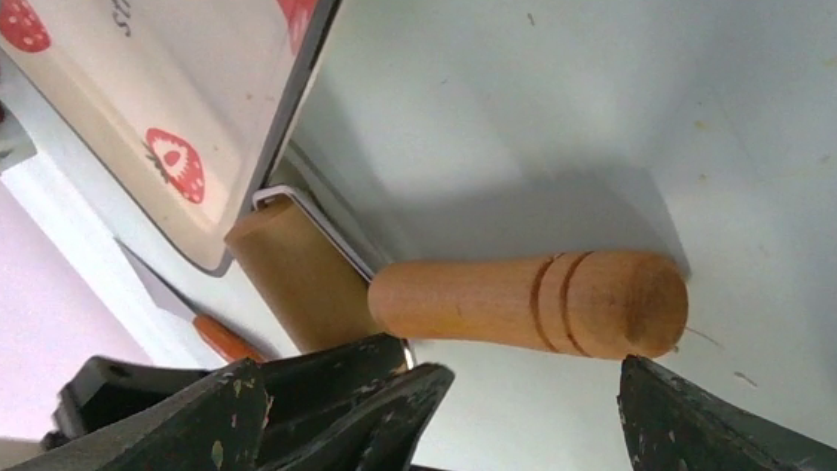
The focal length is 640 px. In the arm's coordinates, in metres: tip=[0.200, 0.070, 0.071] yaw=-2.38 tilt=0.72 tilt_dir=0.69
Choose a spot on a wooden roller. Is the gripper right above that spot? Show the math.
Wooden roller: pixel (524, 303)
Where the gripper would land: (551, 261)
Gap right in the picture ~ 0.000 m
Gap up in the picture ~ -0.011 m
Picture right, in the arm's axes = (cos(yaw), sin(yaw)) = (cos(-2.38), sin(-2.38)) = (-0.724, -0.690)
Picture up, in the arm's axes = (-sin(yaw), cos(yaw)) = (0.690, -0.724)
Move = gap right * picture right + gap up * picture up = 0.000 * (-0.724, -0.690) + (-0.011) * (0.690, -0.724) = (-0.008, 0.008) m
Target = tip + move = (0.200, 0.070) + (-0.008, 0.008) = (0.192, 0.078) m
Distance to move = sqrt((-0.008)**2 + 0.008**2) = 0.011 m
Lined up (within 0.02 m)? 0.011 < 0.02, so yes
